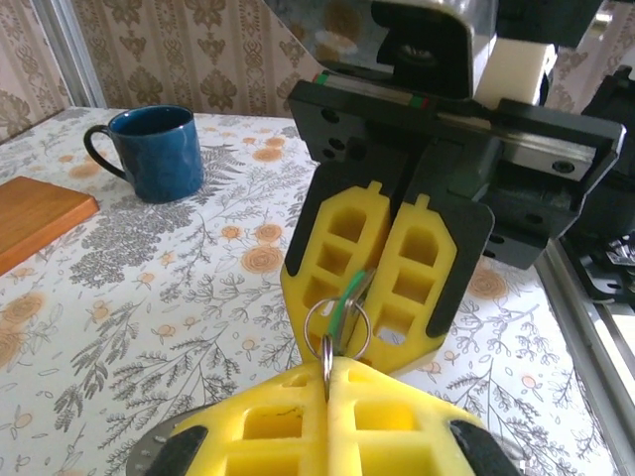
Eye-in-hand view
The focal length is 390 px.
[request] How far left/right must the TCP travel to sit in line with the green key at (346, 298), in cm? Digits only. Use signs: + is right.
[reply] +0.6
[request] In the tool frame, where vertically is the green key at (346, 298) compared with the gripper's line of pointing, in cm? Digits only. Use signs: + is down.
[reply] -0.7
